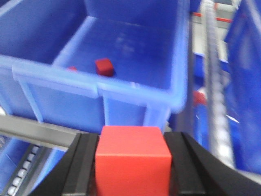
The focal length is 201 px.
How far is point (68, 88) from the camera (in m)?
0.30
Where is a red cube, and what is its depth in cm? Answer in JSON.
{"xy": [132, 161], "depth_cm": 8.9}
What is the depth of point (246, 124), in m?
0.40
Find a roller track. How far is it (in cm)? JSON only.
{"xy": [214, 82], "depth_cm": 56.7}
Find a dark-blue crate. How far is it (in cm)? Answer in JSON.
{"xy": [171, 96], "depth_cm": 26.8}
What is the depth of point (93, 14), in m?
0.71
